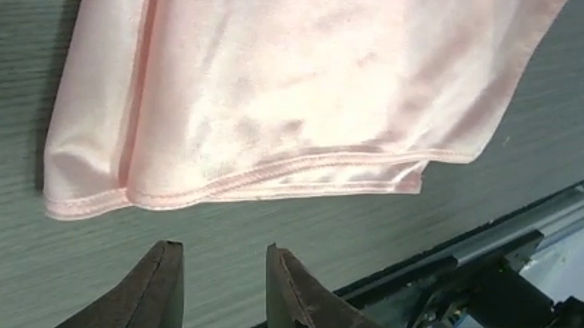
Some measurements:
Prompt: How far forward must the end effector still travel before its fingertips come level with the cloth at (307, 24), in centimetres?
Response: 9.5 centimetres or so.

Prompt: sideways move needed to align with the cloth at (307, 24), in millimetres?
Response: 32 millimetres right, roughly.

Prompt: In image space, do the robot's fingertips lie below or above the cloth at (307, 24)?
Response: In the photo, the robot's fingertips are below the cloth at (307, 24).

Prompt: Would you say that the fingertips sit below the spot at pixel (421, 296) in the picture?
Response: No.

